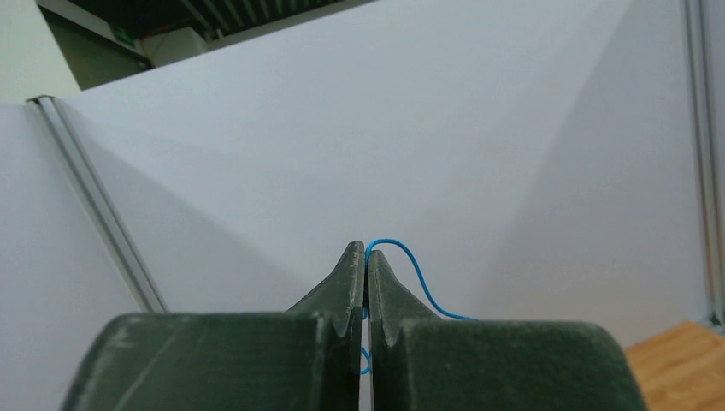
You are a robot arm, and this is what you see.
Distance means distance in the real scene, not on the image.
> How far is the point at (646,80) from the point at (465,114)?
40.7 cm
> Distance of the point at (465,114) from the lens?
71.1 cm
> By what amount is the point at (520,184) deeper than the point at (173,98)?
14.6 cm
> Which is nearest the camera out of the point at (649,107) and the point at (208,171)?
The point at (208,171)
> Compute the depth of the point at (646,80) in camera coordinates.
76.2 cm
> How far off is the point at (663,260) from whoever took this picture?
88.4 cm
